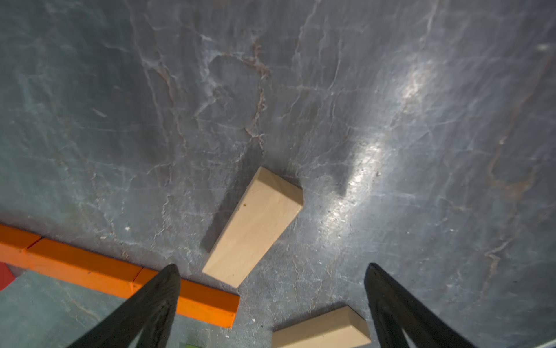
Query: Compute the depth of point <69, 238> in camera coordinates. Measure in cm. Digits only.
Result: 17.1
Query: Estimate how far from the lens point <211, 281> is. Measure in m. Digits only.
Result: 0.175
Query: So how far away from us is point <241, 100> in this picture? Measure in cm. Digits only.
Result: 9.8
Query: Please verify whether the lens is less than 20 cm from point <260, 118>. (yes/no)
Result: yes
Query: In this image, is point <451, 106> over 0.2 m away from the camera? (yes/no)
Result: no
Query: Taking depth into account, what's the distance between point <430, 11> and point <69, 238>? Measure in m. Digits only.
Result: 0.283
